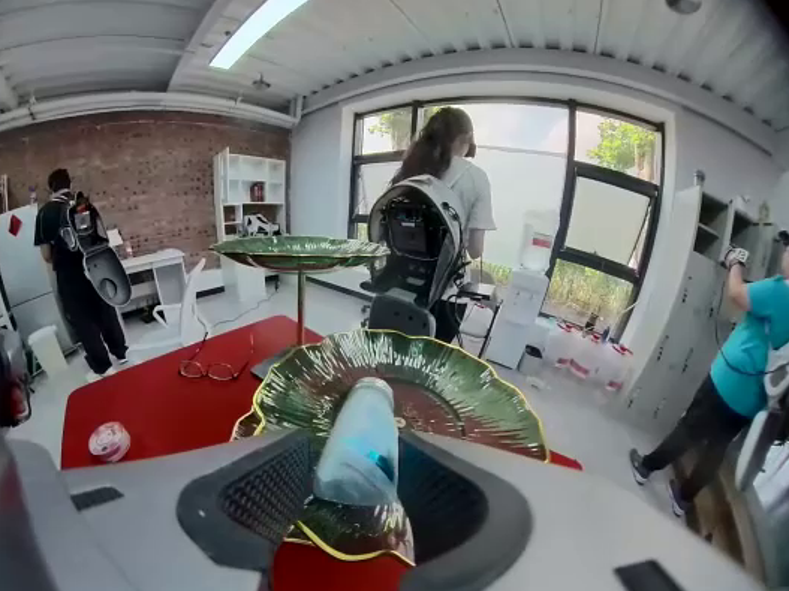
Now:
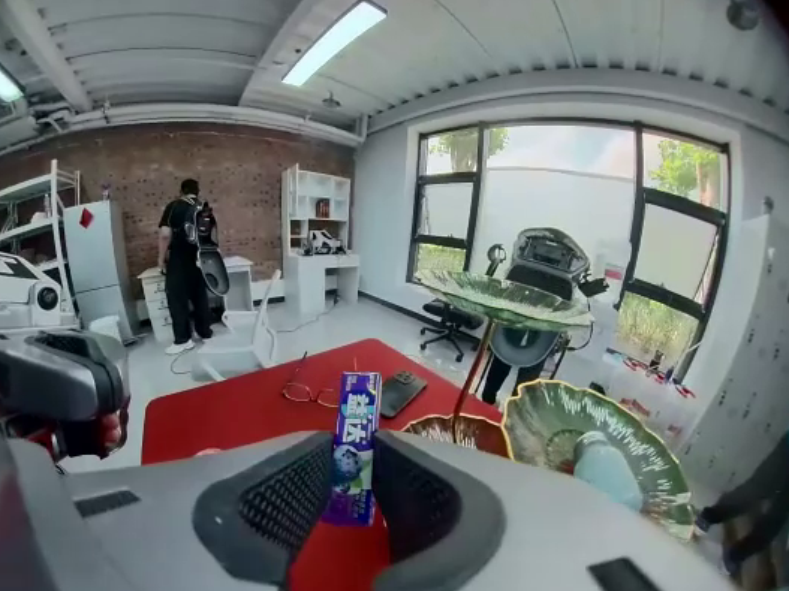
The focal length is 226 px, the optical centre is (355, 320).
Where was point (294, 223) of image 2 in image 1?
[227, 209]
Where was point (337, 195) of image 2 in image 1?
[272, 178]
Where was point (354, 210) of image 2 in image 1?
[290, 192]
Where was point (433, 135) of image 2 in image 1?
[370, 115]
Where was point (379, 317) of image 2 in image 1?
[321, 299]
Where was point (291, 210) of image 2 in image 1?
[223, 195]
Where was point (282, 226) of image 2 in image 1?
[215, 213]
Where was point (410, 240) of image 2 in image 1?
[348, 220]
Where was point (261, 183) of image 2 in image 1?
[191, 170]
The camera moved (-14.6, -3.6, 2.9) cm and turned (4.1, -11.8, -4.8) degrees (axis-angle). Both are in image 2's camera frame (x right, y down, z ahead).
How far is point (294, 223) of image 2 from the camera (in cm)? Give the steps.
Same point in image 1: (227, 209)
Lens distortion: too large to triangulate
Depth ≈ 313.5 cm
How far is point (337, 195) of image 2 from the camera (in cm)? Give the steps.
Same point in image 1: (272, 178)
Lens distortion: too large to triangulate
Depth ≈ 321.2 cm
